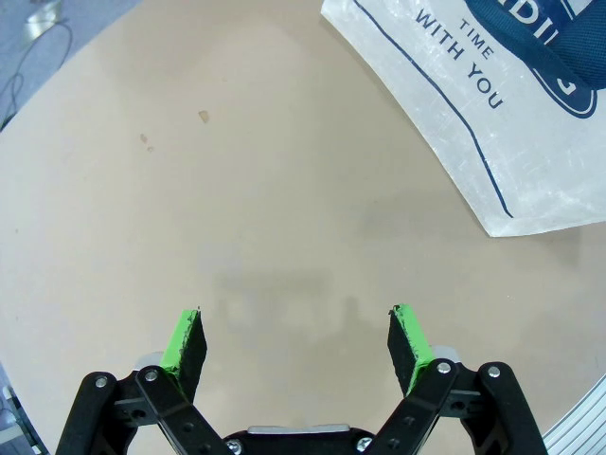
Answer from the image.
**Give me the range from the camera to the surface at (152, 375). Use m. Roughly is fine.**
0.09 meters

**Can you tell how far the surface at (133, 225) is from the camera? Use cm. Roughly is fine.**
26 centimeters

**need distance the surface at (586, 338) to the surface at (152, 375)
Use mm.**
329 millimeters

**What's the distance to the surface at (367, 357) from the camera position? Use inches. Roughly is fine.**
9 inches

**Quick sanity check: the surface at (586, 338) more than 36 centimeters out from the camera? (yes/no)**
No

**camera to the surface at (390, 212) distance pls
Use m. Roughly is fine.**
0.24 meters

